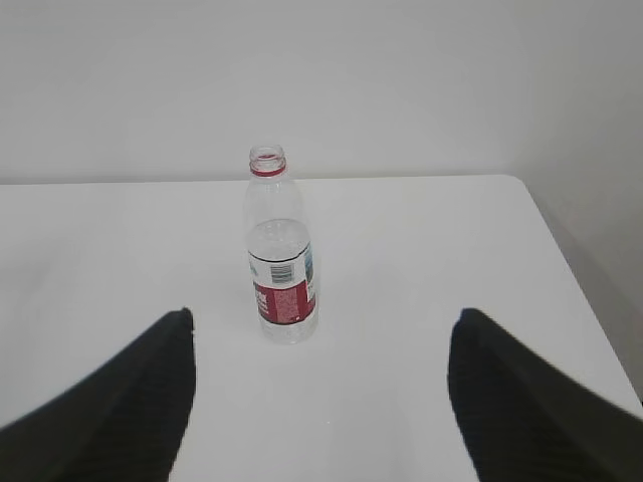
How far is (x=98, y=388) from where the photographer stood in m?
0.082

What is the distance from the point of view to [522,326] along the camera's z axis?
535 mm

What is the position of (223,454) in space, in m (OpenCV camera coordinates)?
(-0.088, 0.204, 0.437)

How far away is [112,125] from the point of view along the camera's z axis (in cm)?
74.5

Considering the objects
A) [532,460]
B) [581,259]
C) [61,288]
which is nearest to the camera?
[532,460]

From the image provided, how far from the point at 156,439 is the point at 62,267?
0.622 meters

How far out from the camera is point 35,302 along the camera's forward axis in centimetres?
58.8

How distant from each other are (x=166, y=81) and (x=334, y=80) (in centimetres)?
23.6

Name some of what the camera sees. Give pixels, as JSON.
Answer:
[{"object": "water bottle", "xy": [280, 251]}]

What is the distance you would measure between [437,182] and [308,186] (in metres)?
0.198

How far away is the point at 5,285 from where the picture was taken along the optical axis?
2.008 ft

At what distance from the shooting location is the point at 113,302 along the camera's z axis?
0.583m

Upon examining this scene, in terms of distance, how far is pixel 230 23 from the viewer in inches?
25.17

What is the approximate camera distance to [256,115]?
2.391ft

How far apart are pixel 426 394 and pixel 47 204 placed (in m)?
0.609

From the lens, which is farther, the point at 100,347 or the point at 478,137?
the point at 478,137

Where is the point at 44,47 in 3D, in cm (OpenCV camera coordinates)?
(-37.4, -23.5, 66.7)

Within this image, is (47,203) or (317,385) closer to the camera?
(317,385)
